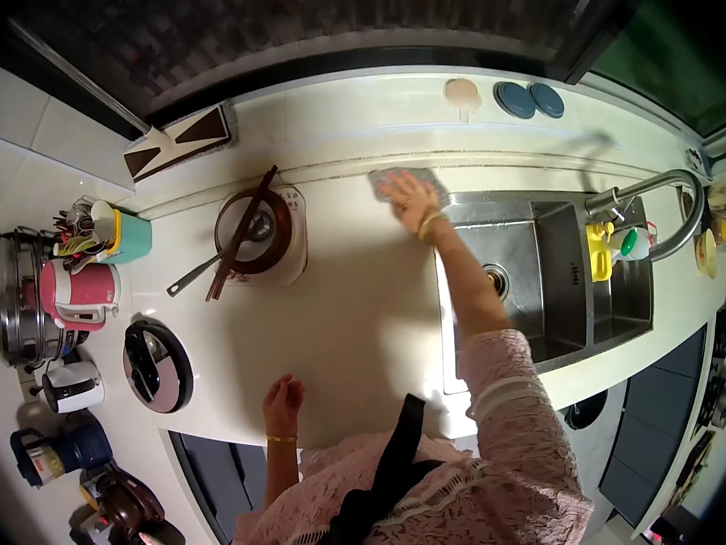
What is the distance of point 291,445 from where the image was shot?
15.61 inches

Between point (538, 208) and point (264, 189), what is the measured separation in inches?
27.81

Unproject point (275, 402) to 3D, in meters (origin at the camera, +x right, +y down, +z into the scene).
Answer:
(-0.151, 0.229, 0.435)

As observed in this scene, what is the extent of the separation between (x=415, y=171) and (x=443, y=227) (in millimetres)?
173

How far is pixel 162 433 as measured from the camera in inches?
22.29

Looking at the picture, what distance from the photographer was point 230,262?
1.420ft

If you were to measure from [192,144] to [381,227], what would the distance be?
1.314 feet

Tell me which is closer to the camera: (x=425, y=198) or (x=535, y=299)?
(x=425, y=198)

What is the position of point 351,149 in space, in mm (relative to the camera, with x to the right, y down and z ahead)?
(-20, -235, 498)

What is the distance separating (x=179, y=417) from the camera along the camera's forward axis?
0.561 m

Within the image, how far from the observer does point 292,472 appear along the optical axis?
1.222 feet

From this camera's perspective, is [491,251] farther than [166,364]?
Yes

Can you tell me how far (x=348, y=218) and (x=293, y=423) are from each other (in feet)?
1.321

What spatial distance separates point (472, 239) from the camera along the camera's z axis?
0.755 metres

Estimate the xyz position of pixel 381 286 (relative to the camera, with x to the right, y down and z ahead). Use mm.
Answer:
(34, 26, 521)

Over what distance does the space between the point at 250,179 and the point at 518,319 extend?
0.800m

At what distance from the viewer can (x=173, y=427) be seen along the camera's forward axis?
558 millimetres

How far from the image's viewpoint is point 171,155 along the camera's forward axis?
40.8 cm

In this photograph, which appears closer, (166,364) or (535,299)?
(166,364)

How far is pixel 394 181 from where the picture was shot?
0.531 m

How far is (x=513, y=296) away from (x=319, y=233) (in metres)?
0.594
